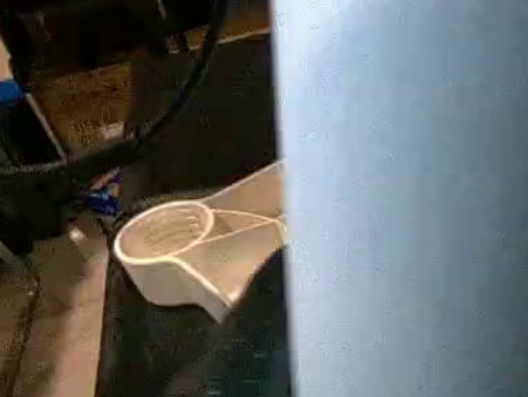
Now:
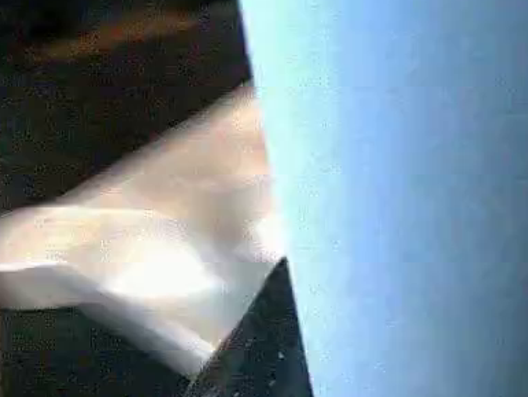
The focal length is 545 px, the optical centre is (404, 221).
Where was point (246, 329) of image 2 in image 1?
on the gripper
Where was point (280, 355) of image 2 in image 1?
on the gripper
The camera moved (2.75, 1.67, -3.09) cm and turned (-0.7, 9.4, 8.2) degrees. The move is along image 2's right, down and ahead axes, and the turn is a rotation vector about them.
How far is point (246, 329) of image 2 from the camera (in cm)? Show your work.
In image 1: it moves with the camera, so can't triangulate
Depth by eye ≈ 7.3 cm
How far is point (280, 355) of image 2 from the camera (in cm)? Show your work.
In image 1: it moves with the camera, so can't triangulate
Depth by eye ≈ 7.0 cm
